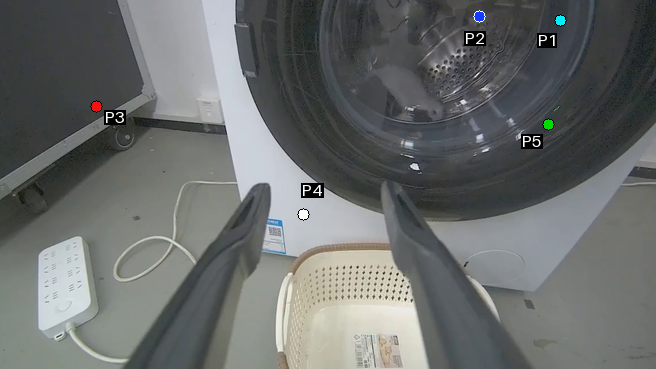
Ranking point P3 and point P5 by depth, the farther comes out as point P3.
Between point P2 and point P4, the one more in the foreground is point P2.
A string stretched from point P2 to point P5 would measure 6.3 inches.
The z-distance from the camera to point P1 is 11.9 inches.
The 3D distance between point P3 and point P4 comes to 32.1 inches.
